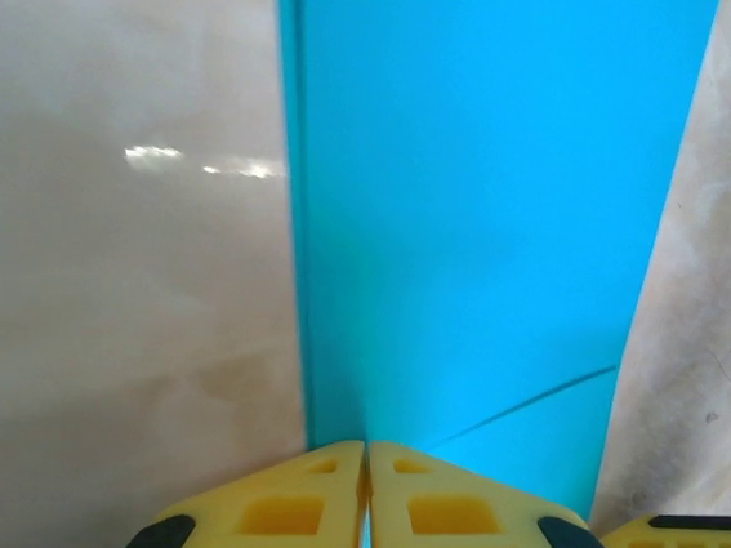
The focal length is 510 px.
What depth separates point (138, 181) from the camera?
6.1 cm

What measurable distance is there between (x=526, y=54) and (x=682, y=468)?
0.622 ft

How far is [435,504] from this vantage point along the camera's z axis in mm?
71

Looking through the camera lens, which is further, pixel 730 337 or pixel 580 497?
pixel 730 337

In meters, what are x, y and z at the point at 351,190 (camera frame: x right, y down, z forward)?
(-0.002, -0.013, 0.079)

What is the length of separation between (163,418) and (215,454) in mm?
11

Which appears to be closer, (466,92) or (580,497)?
(466,92)

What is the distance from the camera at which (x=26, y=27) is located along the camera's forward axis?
0.168 ft

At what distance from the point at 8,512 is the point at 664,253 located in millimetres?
158

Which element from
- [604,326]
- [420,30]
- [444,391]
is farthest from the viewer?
[604,326]

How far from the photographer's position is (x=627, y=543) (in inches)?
5.99

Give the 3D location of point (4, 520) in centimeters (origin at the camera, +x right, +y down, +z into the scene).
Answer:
(-4.5, 3.1, 6.2)

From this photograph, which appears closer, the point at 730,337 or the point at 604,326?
the point at 604,326

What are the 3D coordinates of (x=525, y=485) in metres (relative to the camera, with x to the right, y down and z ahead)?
(0.043, 0.056, 0.134)

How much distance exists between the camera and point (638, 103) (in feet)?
0.386

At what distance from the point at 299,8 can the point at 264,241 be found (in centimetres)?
3.1

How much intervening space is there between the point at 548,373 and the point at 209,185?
96 millimetres

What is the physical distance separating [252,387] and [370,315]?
0.92 inches

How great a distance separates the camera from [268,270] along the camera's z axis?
74mm

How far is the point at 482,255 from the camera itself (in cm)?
10.0

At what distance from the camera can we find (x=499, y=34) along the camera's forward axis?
0.088 m

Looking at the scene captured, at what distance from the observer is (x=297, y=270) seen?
0.077 meters

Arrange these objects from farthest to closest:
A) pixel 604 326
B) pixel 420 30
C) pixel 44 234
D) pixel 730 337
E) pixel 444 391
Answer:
pixel 730 337 → pixel 604 326 → pixel 444 391 → pixel 420 30 → pixel 44 234
